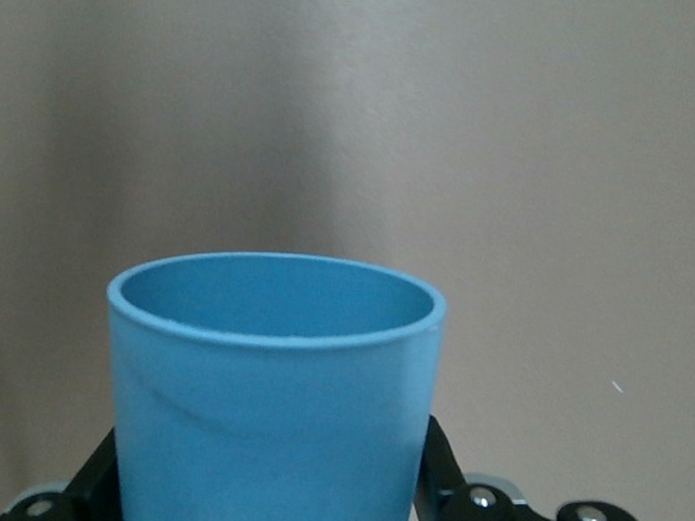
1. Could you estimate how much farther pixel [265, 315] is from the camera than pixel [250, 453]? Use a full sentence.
Pixel [265, 315] is farther from the camera than pixel [250, 453] by 67 mm.
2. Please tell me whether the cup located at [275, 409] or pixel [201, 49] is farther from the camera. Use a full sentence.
Of the pair the cup located at [275, 409] and pixel [201, 49], the one farther out is pixel [201, 49].
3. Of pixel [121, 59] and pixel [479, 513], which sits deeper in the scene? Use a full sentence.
Out of pixel [121, 59] and pixel [479, 513], the one further from the camera is pixel [121, 59].
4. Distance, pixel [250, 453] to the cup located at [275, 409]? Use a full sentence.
The estimated distance from the cup located at [275, 409] to pixel [250, 453] is 10 mm.
